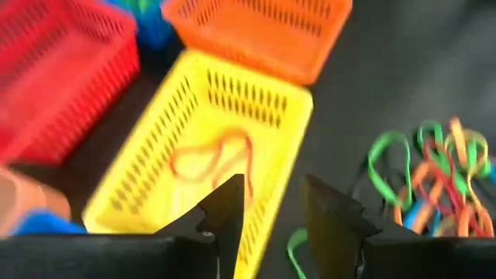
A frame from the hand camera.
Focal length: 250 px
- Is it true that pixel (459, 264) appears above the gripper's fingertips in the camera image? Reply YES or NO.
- NO.
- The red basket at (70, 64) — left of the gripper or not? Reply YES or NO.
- YES.
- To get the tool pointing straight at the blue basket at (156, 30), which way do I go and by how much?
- Left: 106 mm and up: 75 mm.
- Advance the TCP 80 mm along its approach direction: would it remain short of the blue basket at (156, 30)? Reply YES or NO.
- YES.
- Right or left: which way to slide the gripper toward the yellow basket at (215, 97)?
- Left.
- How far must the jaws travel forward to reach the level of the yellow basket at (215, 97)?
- ~145 mm.
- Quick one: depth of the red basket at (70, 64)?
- ~263 mm.
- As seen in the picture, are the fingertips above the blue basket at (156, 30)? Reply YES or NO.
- NO.
